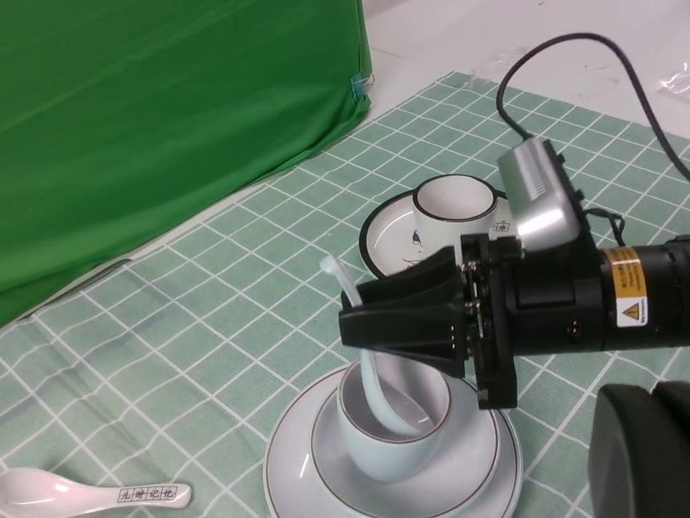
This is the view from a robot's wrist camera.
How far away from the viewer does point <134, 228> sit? about 69.9 cm
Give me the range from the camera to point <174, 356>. about 57.8 cm
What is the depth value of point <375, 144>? about 83.5 cm
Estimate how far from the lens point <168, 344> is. about 58.9 cm
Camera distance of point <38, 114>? about 59.1 cm
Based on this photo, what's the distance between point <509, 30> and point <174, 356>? about 81.2 cm
